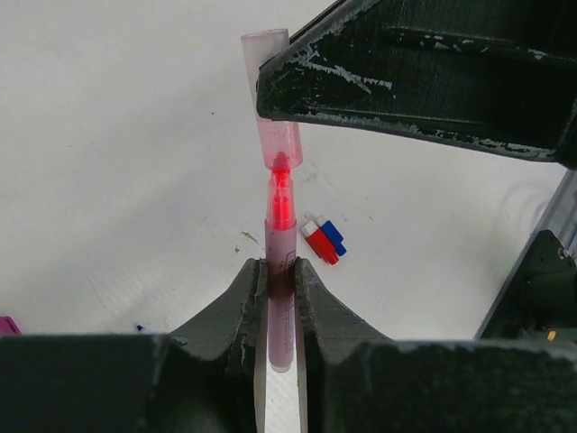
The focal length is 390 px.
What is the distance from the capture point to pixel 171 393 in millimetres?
39

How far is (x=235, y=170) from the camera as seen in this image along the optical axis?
1.109 ft

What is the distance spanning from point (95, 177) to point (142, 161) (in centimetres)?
3.7

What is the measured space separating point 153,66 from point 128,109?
48mm

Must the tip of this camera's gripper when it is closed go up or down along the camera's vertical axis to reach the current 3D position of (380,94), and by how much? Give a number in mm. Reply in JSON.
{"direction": "up", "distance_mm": 54}

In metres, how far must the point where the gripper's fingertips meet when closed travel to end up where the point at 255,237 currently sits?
0.183

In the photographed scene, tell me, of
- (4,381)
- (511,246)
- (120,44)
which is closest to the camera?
(4,381)

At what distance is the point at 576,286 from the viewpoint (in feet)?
1.285

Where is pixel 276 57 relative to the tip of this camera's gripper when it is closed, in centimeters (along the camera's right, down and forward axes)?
(-0.1, -6.3, -4.3)

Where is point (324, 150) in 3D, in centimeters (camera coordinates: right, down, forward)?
(3.5, -6.5, 38.5)

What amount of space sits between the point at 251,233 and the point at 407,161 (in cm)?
20.4

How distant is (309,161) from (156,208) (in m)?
0.150

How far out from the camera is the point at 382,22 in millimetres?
101

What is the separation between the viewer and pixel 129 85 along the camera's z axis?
0.317 metres

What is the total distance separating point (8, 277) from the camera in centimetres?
24.9

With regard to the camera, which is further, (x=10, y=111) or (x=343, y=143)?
(x=343, y=143)

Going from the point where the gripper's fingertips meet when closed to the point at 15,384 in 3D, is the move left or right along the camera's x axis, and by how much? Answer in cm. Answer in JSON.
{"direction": "left", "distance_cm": 2.0}

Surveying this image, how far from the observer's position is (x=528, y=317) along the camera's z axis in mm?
435

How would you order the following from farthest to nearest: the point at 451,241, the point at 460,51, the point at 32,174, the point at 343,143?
the point at 451,241, the point at 343,143, the point at 32,174, the point at 460,51

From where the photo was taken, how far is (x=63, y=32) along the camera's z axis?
0.999ft

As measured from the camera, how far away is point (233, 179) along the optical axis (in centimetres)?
33.6

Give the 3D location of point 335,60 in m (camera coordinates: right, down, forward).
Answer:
(0.013, -0.042, 0.105)

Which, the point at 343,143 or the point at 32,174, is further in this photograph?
the point at 343,143

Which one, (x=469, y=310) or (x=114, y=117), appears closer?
(x=114, y=117)

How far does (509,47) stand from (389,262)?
29.9 centimetres

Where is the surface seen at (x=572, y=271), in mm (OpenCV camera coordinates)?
(300, 58, 410)

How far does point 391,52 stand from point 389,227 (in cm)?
30.5
